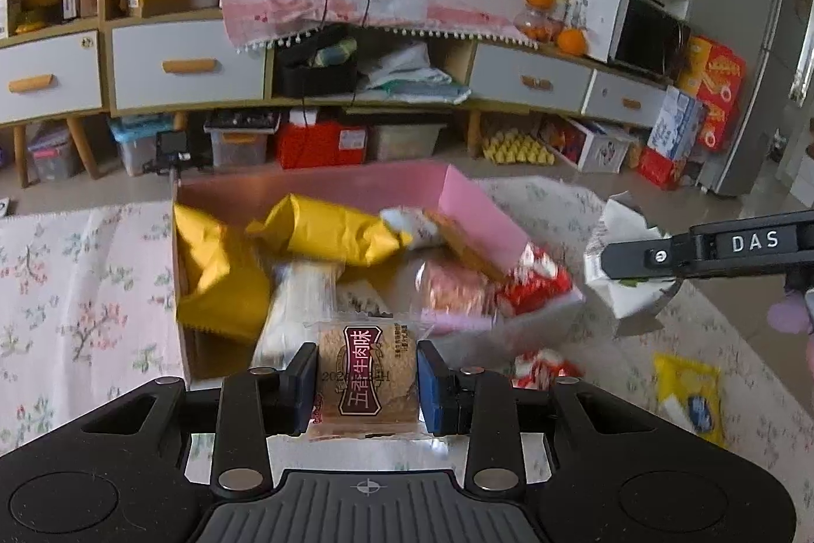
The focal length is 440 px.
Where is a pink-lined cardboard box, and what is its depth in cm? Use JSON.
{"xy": [237, 198], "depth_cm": 34.3}
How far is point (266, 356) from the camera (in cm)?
20.1
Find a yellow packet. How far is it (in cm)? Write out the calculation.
Location: (308, 227)
Edges: (266, 219), (404, 246)
Size in pixels = sqrt((404 - 266)^2 + (246 - 219)^2) = 141 px
Physical size: about 9.4 cm
Depth = focal length * physical size / size in pixels = 440 * 9.4 / 141 = 29.3 cm
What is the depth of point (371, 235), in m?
0.295
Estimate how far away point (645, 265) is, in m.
0.166
